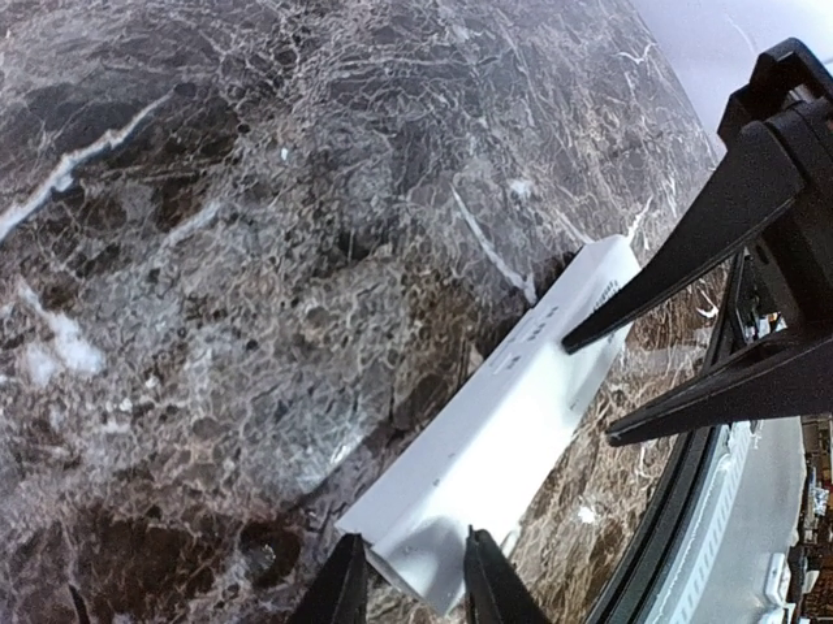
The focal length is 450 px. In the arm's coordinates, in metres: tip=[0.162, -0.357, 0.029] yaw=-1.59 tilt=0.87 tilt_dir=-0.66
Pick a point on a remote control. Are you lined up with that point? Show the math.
Remote control: pixel (508, 429)
Spot straight below the gripper: (416, 550)
Error right in the image ≈ 0.026 m
Error up in the image ≈ 0.028 m
Image right, in the arm's axes = (cos(yaw), sin(yaw)) = (cos(-1.59), sin(-1.59)) = (-0.019, -1.000)
Image up, in the arm's axes = (-sin(yaw), cos(yaw)) = (1.000, -0.019)
Move = error right × image right + error up × image up = 0.026 × (-0.019, -1.000) + 0.028 × (1.000, -0.019) = (0.028, -0.027) m
Goal = tip + move = (0.162, -0.357) + (0.028, -0.027) = (0.190, -0.384) m
Length of the move = √(0.028² + (-0.027)²) = 0.039 m
Lined up (within 0.02 m)? 0.039 ≥ 0.02, so no
